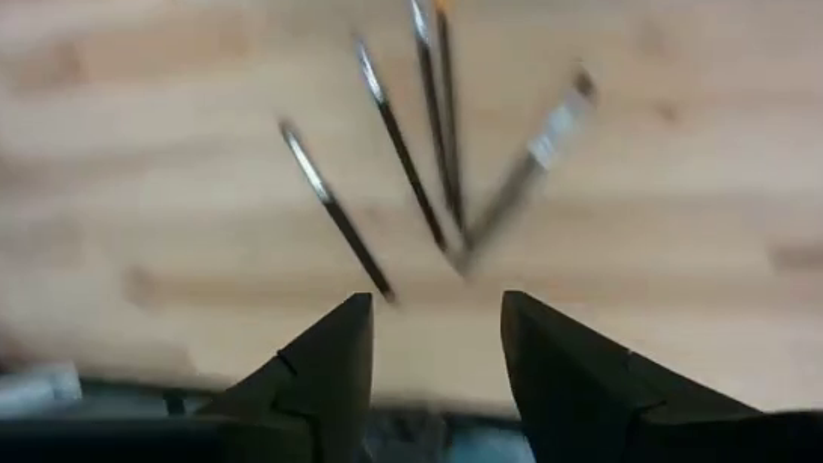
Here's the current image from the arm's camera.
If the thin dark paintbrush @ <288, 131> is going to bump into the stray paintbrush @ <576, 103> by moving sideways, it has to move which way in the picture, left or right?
right

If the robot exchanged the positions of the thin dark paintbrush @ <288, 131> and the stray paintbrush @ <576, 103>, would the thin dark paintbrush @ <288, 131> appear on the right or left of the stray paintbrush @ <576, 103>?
right

